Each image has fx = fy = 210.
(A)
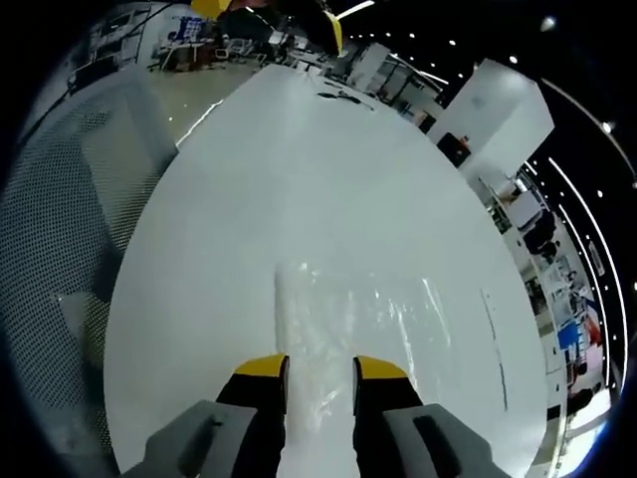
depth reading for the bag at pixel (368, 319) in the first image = 20.5cm
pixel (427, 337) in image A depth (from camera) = 22.2cm
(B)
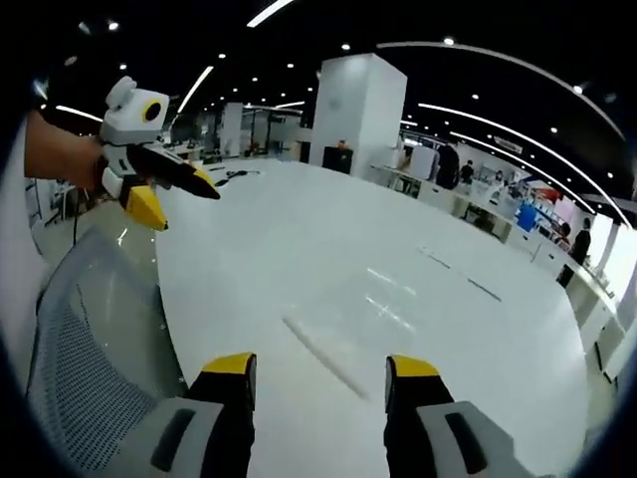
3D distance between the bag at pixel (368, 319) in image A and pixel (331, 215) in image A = 13.7cm
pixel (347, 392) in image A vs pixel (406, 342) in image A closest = Pixel (347, 392) in image A
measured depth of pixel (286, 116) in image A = 40.4cm
